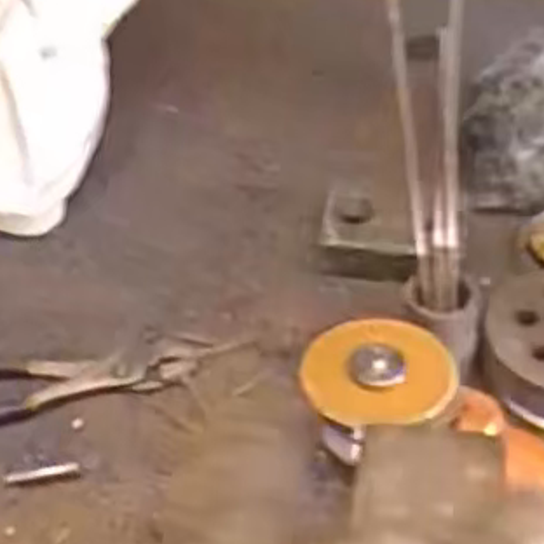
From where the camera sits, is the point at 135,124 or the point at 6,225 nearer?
the point at 6,225

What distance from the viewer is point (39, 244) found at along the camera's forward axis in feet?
2.463

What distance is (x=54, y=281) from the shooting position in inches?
28.44

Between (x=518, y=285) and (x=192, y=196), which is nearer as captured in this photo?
(x=518, y=285)

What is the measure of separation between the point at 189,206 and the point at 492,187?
221 mm

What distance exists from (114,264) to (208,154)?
140 millimetres

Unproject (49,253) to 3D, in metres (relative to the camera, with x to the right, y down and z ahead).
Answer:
(-0.160, -0.013, 0.749)

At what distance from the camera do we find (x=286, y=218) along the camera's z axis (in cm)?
76.3

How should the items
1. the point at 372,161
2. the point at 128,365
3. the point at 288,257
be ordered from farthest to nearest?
the point at 372,161 → the point at 288,257 → the point at 128,365

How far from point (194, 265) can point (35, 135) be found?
0.460ft

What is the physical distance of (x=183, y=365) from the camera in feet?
2.153

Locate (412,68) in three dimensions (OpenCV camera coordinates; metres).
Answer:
(0.121, -0.175, 0.916)

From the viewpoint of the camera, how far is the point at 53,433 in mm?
631

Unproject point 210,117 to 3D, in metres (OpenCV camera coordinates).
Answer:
(-0.051, -0.126, 0.862)

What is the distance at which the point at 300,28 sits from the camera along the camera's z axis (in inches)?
35.98

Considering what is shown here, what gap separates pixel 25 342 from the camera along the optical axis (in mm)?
682

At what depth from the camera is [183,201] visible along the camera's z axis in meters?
0.785

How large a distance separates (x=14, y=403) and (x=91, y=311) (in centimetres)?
8.9

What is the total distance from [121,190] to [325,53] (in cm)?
21.8

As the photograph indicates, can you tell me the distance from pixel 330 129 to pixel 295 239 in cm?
14.7

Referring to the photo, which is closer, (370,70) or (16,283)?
(16,283)

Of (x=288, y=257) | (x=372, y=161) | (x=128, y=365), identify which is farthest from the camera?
(x=372, y=161)

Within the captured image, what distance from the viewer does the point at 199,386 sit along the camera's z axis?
2.123ft
